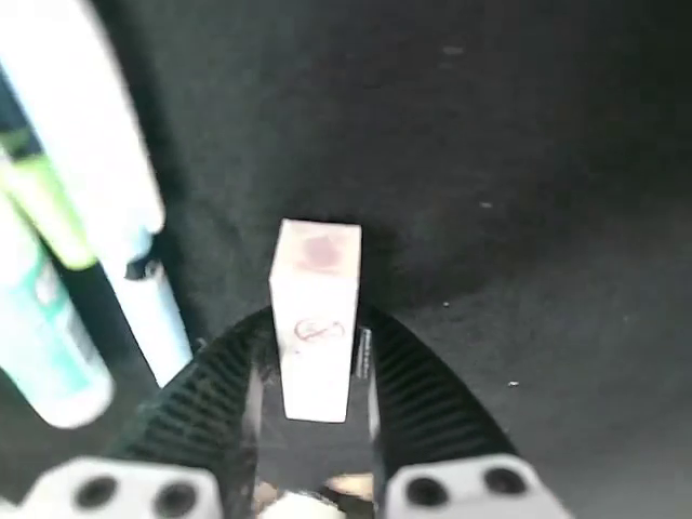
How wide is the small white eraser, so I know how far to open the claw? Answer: Roughly 0.7in
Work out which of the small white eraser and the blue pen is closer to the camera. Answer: The blue pen
